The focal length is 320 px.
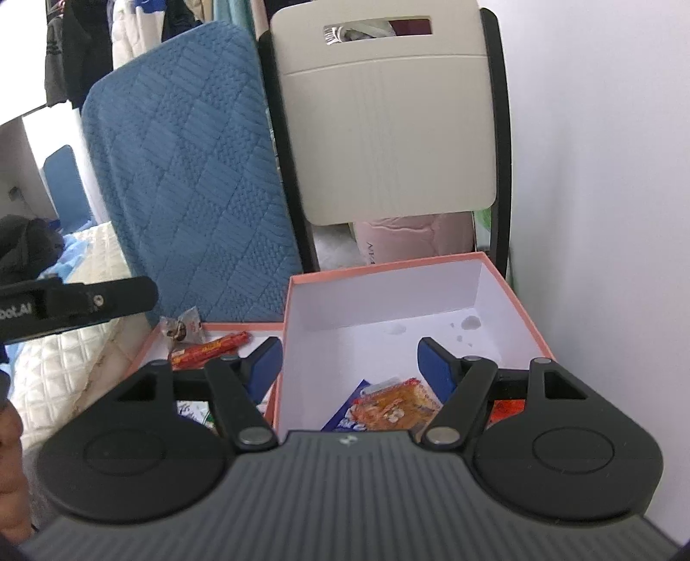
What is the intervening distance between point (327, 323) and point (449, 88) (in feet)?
1.256

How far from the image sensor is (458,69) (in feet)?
1.166

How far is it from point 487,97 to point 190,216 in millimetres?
463

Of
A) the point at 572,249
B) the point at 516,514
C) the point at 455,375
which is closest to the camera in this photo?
the point at 516,514

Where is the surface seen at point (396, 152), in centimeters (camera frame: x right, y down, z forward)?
(5.9, -16.7, 41.0)

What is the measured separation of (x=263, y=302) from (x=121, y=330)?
11.22 inches

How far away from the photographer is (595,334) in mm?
429

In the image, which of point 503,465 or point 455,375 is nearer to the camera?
point 503,465

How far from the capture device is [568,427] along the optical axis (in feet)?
0.168

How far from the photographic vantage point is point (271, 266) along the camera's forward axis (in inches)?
17.73

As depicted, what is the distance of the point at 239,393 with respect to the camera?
7.2 centimetres

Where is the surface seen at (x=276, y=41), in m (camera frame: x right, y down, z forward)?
(-0.103, -0.311, 0.332)

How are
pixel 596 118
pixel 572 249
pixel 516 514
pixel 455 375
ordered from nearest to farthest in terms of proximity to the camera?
pixel 516 514 → pixel 455 375 → pixel 596 118 → pixel 572 249

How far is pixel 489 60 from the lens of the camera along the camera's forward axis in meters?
0.343

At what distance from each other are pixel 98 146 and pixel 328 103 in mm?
369

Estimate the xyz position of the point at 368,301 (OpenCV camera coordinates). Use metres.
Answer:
(0.023, 0.039, 0.460)

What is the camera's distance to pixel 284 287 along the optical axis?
46.8 cm

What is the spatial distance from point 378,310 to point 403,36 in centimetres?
41.1

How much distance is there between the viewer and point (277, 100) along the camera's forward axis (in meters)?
0.363

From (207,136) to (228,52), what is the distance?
0.376 feet

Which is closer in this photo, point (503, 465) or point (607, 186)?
point (503, 465)

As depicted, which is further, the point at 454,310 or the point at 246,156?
the point at 454,310

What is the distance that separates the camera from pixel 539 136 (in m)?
0.535
